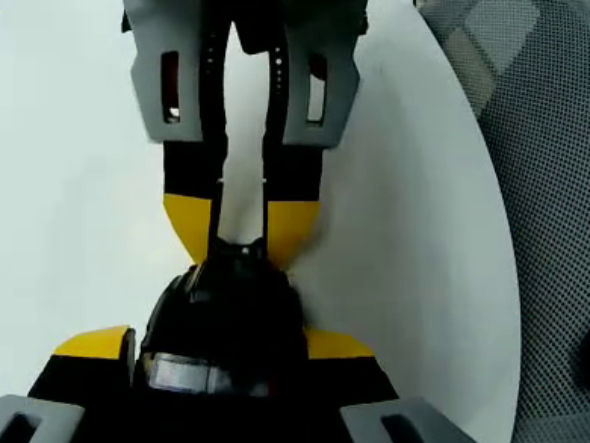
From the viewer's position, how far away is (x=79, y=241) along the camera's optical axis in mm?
154

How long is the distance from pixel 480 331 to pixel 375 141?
0.472 ft

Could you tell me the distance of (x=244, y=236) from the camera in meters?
0.171

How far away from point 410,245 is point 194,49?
0.155 meters

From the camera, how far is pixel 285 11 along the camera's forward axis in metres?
0.090

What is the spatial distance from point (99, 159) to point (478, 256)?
0.843 ft

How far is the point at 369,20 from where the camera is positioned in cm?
26.7

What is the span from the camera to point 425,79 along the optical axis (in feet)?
0.791

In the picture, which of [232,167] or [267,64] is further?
[267,64]

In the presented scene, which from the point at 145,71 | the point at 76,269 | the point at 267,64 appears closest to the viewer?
the point at 145,71

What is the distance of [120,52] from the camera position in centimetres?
21.5

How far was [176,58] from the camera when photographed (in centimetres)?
10.1

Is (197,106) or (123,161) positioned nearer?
(197,106)

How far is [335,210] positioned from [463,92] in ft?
0.582

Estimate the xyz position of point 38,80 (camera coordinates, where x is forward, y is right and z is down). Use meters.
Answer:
(0.195, -0.222, -0.122)

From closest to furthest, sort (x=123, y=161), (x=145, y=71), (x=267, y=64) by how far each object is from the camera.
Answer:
(x=145, y=71), (x=123, y=161), (x=267, y=64)

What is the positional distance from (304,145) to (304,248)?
0.231 ft

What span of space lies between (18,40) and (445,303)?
47.2 cm

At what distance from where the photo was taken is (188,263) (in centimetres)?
16.1

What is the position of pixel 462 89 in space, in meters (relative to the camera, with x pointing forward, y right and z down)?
(0.244, 0.158, -0.109)

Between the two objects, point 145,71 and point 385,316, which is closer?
point 145,71

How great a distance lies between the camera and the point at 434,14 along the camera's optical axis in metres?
0.276

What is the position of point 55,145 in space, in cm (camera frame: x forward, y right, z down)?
(17.4, -16.6, -5.0)
